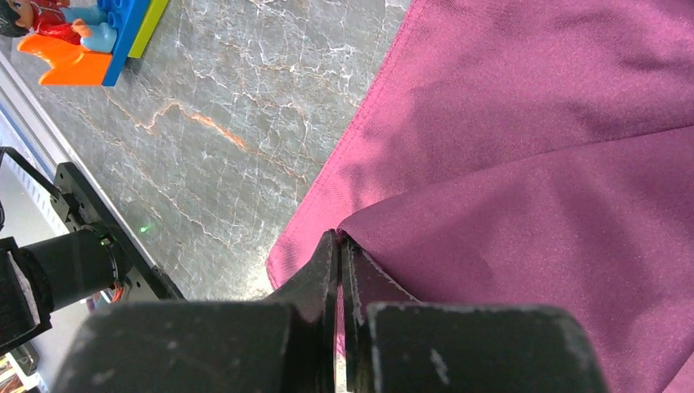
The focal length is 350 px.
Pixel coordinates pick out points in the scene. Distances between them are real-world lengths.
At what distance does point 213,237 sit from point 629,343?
0.26 m

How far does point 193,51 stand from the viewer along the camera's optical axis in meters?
0.24

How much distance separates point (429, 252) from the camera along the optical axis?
0.493ft

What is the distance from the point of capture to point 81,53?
23.7 cm

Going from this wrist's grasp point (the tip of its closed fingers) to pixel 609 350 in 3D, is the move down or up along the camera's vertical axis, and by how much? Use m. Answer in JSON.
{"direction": "down", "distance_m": 0.043}

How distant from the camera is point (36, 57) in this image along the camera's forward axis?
0.34 metres

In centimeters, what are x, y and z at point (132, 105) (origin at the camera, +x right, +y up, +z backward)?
(-17.4, 7.6, -28.6)

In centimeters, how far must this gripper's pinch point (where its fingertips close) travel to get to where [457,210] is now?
5.1

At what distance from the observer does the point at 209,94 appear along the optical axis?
0.24 m

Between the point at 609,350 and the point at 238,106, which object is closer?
the point at 609,350

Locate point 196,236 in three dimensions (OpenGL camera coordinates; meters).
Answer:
(-0.122, -0.031, -0.288)

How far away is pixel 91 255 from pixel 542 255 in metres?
0.36

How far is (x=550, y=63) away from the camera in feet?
0.47

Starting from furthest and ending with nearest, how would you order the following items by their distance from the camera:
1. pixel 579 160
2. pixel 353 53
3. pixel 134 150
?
pixel 134 150, pixel 353 53, pixel 579 160

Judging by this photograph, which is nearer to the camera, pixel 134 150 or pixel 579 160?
pixel 579 160

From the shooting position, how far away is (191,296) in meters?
0.31

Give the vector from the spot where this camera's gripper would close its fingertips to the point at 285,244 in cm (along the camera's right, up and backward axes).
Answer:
(-3.9, -1.5, -8.9)

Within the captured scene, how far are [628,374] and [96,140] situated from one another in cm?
40.8

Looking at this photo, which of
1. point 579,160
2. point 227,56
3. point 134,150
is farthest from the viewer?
point 134,150

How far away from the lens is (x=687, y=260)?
123 mm

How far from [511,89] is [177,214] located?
261 mm

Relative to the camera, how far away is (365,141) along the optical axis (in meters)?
0.19

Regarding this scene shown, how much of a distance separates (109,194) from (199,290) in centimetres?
13.6

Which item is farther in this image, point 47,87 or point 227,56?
point 47,87

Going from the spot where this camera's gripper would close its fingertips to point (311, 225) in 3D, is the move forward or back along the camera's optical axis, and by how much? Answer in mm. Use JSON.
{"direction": "forward", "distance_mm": 75}

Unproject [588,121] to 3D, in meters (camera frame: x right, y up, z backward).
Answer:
(0.097, 0.030, -0.140)

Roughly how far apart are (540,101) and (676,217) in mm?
63
